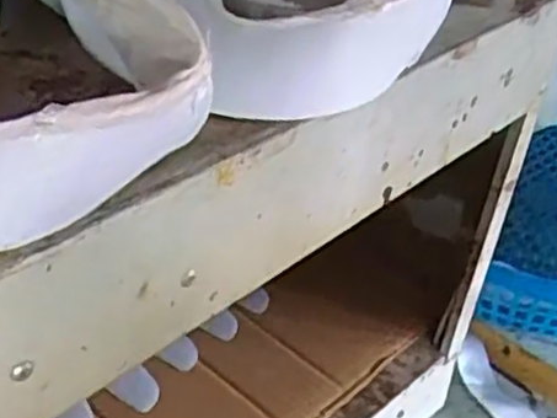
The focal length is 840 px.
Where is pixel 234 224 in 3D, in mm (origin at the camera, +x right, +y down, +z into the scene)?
(-19, 7, 351)

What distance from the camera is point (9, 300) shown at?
0.272 meters

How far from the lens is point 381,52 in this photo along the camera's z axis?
0.370 m

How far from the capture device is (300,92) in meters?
0.380

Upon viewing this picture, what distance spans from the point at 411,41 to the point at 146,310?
16.6 cm

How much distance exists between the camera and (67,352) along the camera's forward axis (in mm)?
306

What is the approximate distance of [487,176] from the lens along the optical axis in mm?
627

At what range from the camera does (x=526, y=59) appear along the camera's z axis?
50.1 cm

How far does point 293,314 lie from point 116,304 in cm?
35.9

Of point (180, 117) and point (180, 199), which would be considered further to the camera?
point (180, 199)

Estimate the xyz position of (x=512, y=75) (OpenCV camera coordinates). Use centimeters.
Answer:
(13.4, -7.6, 50.0)

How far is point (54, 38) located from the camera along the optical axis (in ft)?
1.301

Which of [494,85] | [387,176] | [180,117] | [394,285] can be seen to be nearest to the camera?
[180,117]

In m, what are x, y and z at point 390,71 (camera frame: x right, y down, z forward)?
(0.050, -0.061, 0.388)

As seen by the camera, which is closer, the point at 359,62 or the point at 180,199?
the point at 180,199

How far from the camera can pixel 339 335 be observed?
0.668m

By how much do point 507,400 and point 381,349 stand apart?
158 mm

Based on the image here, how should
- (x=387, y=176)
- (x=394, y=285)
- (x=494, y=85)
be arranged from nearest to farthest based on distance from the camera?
(x=387, y=176) → (x=494, y=85) → (x=394, y=285)

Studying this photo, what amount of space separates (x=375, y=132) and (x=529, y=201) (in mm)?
570

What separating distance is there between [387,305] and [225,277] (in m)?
0.340

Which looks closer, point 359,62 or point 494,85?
point 359,62

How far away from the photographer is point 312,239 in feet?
1.339

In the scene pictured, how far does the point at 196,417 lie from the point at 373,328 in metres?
0.170
